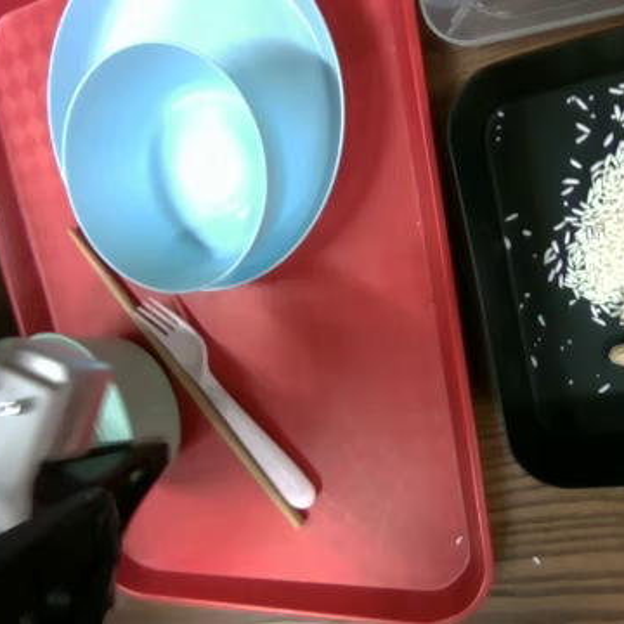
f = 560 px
Input: Right or left: which way to slide the gripper toward the black tray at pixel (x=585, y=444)?
Output: It's right for the black tray.
Input: What horizontal-and-vertical displacement aligns the gripper with the pale blue bowl at pixel (x=163, y=158) (cm)?
Output: 13.1 cm left and 1.7 cm up in the gripper's own frame.
Input: Question for the scene: gripper goes 10 cm ahead in its facing direction — is the black tray still beyond it?
Output: Yes.
Input: so is the thin wooden stick left of the tool tip or what
Output: Yes.
Input: With 44 cm more along my pointing direction, would I still be short of the thin wooden stick?
Output: No.
